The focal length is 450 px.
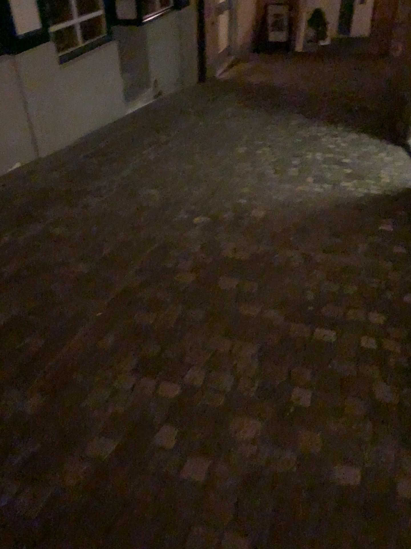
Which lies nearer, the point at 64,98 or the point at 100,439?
the point at 100,439

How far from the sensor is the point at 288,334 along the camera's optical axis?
1.96 metres

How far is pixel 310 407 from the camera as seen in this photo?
159 centimetres

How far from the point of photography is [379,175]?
3.83 m

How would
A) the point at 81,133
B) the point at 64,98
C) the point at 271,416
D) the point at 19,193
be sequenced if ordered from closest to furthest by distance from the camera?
the point at 271,416 → the point at 19,193 → the point at 64,98 → the point at 81,133

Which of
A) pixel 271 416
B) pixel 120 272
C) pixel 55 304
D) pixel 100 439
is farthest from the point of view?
pixel 120 272

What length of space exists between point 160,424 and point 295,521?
51cm

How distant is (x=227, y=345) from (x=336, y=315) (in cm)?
56

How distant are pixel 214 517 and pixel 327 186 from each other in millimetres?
2824

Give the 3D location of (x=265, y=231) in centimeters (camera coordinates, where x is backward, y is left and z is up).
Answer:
(-282, -38, 23)

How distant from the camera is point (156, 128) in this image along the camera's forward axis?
15.8 feet

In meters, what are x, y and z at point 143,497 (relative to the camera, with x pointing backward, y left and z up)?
(-1.29, 0.17, -0.65)

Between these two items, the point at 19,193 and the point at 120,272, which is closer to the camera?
the point at 120,272

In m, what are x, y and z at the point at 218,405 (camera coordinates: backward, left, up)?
(-1.60, -0.05, -0.48)

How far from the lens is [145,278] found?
2324mm

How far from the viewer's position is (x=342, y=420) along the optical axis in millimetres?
1542

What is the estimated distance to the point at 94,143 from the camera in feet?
14.0

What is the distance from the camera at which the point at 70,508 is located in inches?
50.2

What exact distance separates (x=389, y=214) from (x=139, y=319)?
1.99 m

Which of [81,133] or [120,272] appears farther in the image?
[81,133]

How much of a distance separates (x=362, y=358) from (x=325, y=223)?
1327 mm

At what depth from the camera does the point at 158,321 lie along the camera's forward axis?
6.59 ft

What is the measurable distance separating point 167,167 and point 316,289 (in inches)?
79.3
